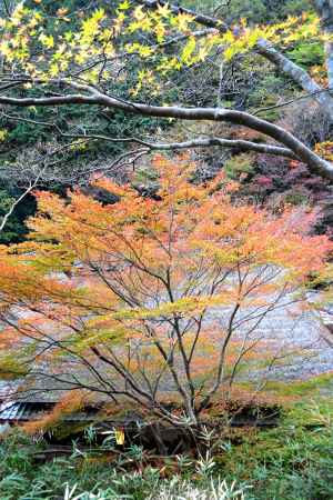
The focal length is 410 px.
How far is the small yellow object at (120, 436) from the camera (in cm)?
250.0
